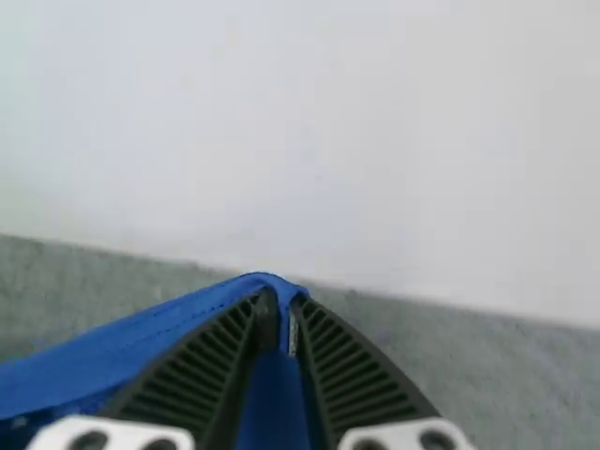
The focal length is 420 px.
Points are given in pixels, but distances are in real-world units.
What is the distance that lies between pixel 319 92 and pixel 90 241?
0.748ft

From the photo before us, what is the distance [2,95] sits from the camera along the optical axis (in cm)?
25.2

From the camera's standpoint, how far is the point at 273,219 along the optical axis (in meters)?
0.328

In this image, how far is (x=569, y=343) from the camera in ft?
1.299

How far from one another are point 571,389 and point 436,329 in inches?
4.95

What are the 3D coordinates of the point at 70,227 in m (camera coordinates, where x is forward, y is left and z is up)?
(0.334, 0.188, -0.001)

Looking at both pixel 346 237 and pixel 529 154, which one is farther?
pixel 346 237

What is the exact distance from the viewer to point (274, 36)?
0.734 ft

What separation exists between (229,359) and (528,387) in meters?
0.342

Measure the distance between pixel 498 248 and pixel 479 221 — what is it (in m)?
0.040

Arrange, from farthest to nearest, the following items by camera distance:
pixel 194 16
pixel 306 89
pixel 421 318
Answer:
1. pixel 421 318
2. pixel 306 89
3. pixel 194 16

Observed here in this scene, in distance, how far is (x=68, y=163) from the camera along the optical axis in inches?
11.42

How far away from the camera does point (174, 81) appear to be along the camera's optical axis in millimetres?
243

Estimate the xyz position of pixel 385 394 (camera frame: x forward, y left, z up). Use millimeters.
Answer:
(87, -16, -35)

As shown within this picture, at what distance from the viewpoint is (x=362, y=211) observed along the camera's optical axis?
32.1 centimetres

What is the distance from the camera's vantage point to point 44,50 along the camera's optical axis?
0.231 meters

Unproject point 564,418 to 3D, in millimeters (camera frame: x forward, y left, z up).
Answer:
(345, -209, -158)

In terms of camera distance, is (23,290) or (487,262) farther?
(487,262)

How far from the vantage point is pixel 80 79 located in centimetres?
24.4

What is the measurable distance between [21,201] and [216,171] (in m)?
0.152

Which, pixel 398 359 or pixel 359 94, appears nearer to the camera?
pixel 359 94

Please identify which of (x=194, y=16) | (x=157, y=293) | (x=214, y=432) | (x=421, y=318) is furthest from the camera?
(x=421, y=318)
